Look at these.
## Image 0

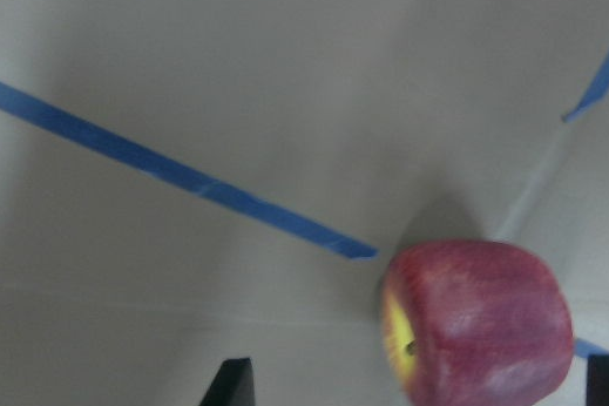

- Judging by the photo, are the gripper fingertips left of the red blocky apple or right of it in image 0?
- Left.
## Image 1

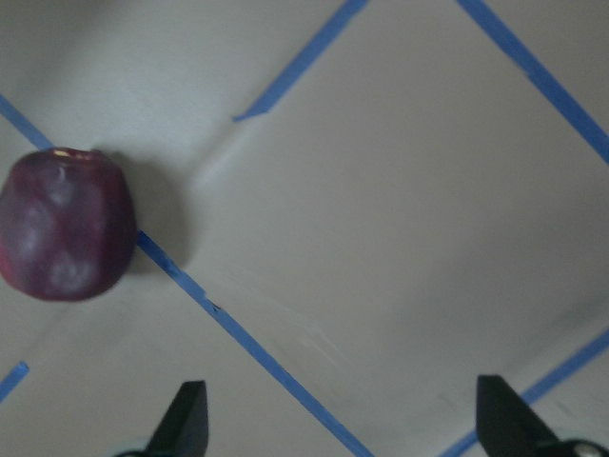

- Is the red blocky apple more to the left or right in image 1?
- Left.
